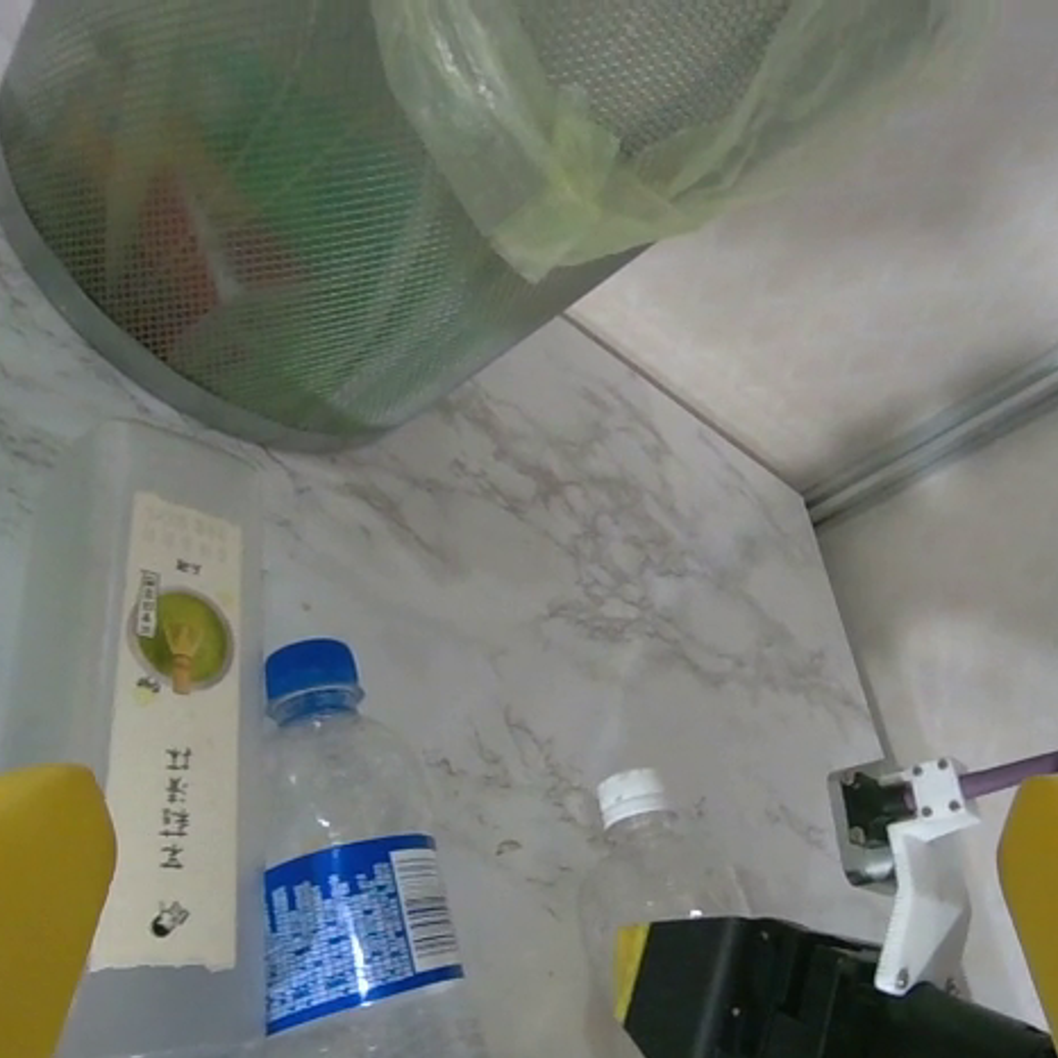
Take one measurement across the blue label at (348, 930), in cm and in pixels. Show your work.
Physical size: about 4.0 cm
Edge pixels: (330, 850), (365, 1003)
Size in pixels = sqrt((365 - 330)^2 + (1003 - 850)^2) = 157 px
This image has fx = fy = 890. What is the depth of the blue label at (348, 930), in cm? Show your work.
Depth = focal length * physical size / size in pixels = 890 * 4.0 / 157 = 22.7 cm
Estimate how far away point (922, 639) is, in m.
0.764
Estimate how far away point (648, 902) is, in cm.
39.1
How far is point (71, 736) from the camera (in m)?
0.213
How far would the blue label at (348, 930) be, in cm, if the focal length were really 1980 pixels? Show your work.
Depth = focal length * physical size / size in pixels = 1980 * 4.0 / 157 = 50.4 cm
